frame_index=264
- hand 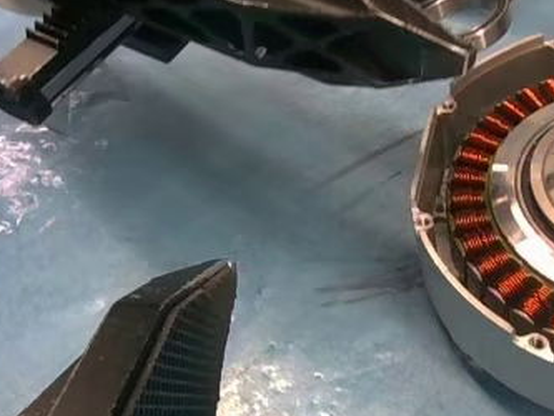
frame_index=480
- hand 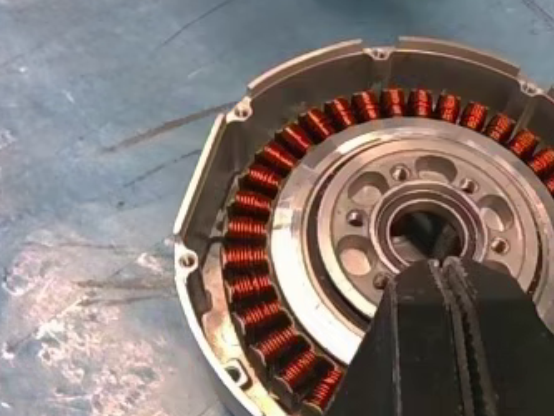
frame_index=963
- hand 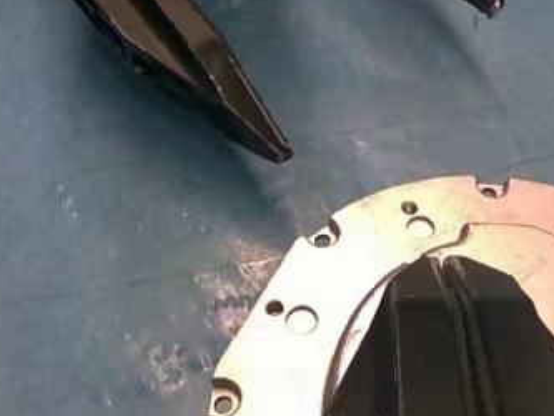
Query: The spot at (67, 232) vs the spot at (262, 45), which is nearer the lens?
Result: Of the spot at (67, 232) and the spot at (262, 45), the camera is closer to the spot at (67, 232).
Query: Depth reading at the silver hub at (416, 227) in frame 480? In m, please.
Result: From the lens, the silver hub at (416, 227) in frame 480 is about 0.132 m away.
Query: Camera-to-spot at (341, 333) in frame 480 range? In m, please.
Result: In camera coordinates, the spot at (341, 333) in frame 480 has a depth of 0.118 m.
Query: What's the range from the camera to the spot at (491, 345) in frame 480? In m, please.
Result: The distance between the lens and the spot at (491, 345) in frame 480 is 0.069 m.
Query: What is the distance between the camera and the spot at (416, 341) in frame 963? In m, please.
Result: The depth at the spot at (416, 341) in frame 963 is 0.071 m.
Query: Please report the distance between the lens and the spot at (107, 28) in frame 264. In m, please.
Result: The depth of the spot at (107, 28) in frame 264 is 0.147 m.
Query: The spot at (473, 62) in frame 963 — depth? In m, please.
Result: The distance between the lens and the spot at (473, 62) in frame 963 is 0.192 m.
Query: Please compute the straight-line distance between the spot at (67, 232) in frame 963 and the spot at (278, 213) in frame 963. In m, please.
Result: The actual distance between the spot at (67, 232) in frame 963 and the spot at (278, 213) in frame 963 is close to 0.051 m.
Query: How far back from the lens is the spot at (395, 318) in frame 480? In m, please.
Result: The spot at (395, 318) in frame 480 appears at a camera distance of 0.075 m.
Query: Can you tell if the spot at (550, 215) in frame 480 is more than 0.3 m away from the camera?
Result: no
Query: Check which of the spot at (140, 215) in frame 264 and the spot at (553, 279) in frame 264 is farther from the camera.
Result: Out of the spot at (140, 215) in frame 264 and the spot at (553, 279) in frame 264, the one further from the camera is the spot at (140, 215) in frame 264.
